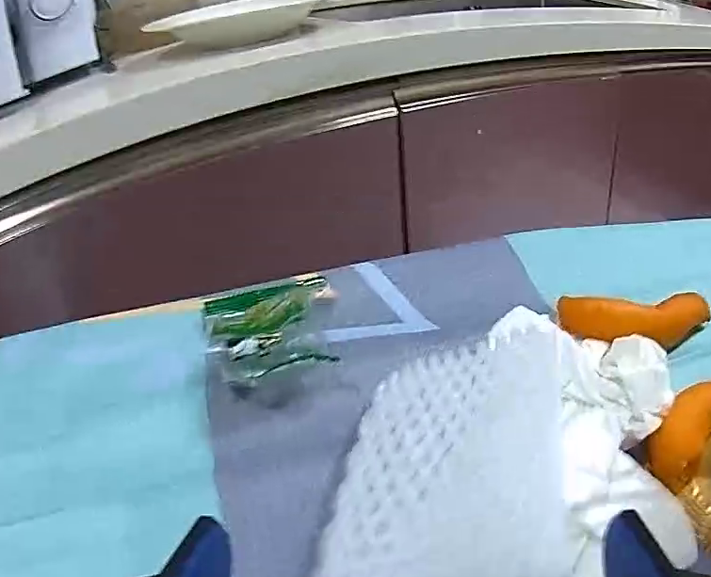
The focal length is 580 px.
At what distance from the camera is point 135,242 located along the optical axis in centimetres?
48.3

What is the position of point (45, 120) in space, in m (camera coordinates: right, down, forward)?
(-0.263, -0.149, 0.428)

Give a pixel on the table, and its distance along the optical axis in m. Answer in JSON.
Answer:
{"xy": [54, 440], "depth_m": 0.234}

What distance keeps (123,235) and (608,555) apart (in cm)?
46.3

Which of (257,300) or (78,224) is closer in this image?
(257,300)

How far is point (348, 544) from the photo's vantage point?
16.2 centimetres

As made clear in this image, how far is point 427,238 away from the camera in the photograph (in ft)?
2.11

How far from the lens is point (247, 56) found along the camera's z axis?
49.9 cm

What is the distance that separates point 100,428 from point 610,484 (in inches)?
8.25

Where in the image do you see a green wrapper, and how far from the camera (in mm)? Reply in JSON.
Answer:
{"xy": [266, 336], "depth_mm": 249}

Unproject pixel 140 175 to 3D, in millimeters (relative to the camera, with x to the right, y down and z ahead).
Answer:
(-181, -99, 461)

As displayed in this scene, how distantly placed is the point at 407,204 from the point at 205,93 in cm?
24.9

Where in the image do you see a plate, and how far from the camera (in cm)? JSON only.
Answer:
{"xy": [242, 16], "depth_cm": 53.4}

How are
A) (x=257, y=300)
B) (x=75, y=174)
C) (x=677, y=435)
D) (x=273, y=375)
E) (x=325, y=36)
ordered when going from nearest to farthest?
(x=677, y=435)
(x=273, y=375)
(x=257, y=300)
(x=75, y=174)
(x=325, y=36)

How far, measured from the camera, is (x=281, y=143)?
51.1 centimetres

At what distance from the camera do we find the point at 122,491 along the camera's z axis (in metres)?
0.21

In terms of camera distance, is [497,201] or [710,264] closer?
[710,264]

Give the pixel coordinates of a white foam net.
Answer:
(459, 505)

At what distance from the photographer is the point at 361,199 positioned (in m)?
0.58

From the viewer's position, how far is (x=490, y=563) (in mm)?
137

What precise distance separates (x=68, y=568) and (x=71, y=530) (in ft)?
0.06

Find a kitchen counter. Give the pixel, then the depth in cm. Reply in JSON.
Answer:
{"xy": [242, 82], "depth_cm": 46.7}
